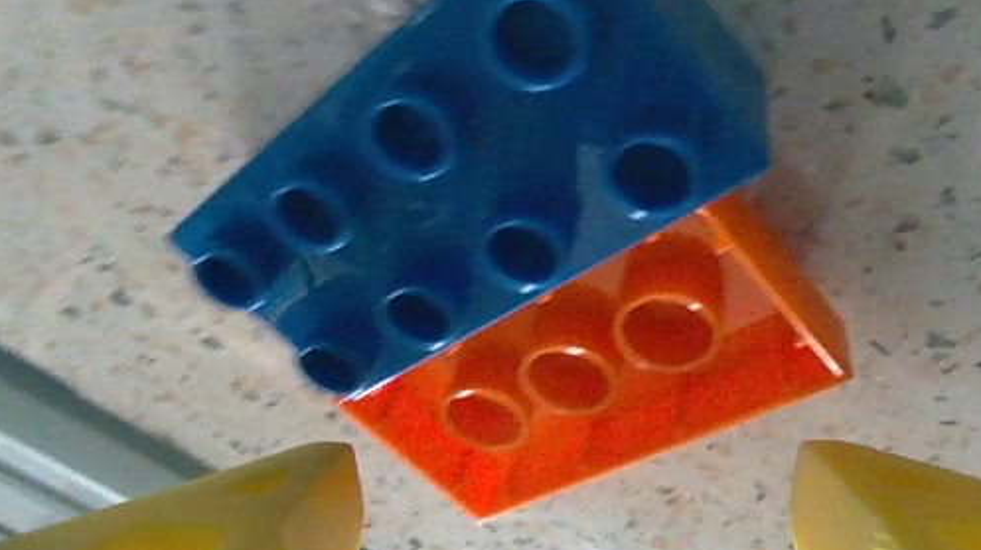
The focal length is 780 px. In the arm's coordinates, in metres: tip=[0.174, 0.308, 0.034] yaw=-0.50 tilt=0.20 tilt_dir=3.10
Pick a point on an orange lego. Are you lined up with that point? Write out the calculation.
Orange lego: pixel (699, 332)
Going straight down, the gripper lands at: (590, 408)
Offset right in the picture ≈ 0.014 m
Offset up in the picture ≈ 0.014 m
Picture right, in the arm's axes = (cos(yaw), sin(yaw)) = (cos(-0.50), sin(-0.50)) = (0.878, -0.479)
Picture up, in the arm's axes = (-sin(yaw), cos(yaw)) = (0.479, 0.878)
Move = offset right · picture right + offset up · picture up = 0.014 · (0.878, -0.479) + 0.014 · (0.479, 0.878) = (0.019, 0.006) m
Goal = tip + move = (0.174, 0.308) + (0.019, 0.006) = (0.193, 0.314) m
Distance to move = √(0.019² + 0.006²) = 0.01992 m
Lined up (within 0.02 m)? 0.01992 < 0.02, so yes
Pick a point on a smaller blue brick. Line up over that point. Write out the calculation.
Smaller blue brick: pixel (567, 101)
Going straight down, the gripper lands at: (590, 408)
Offset right in the picture ≈ 0.000 m
Offset up in the picture ≈ 0.049 m
Picture right, in the arm's axes = (cos(yaw), sin(yaw)) = (cos(-0.50), sin(-0.50)) = (0.878, -0.479)
Picture up, in the arm's axes = (-sin(yaw), cos(yaw)) = (0.479, 0.878)
Move = offset right · picture right + offset up · picture up = 0.000 · (0.878, -0.479) + 0.049 · (0.479, 0.878) = (0.023, 0.043) m
Goal = tip + move = (0.174, 0.308) + (0.023, 0.043) = (0.197, 0.351) m
Distance to move = √(0.023² + 0.043²) = 0.049 m
Already lined up (within 0.02 m)? 0.049 ≥ 0.02, so no
